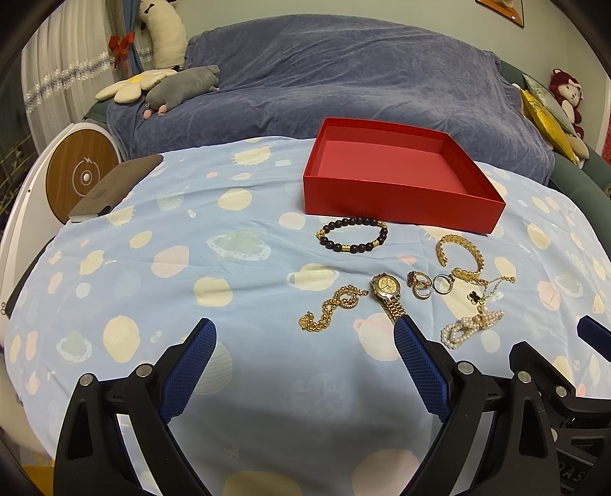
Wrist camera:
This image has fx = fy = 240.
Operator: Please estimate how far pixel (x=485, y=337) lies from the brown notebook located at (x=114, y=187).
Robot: 59 cm
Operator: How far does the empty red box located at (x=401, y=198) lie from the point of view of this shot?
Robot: 23 cm
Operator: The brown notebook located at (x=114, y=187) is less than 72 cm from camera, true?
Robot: Yes
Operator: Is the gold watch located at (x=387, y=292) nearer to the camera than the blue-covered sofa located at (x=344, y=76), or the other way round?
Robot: The gold watch
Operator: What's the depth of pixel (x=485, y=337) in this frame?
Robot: 15 cm
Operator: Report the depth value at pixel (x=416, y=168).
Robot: 34 cm
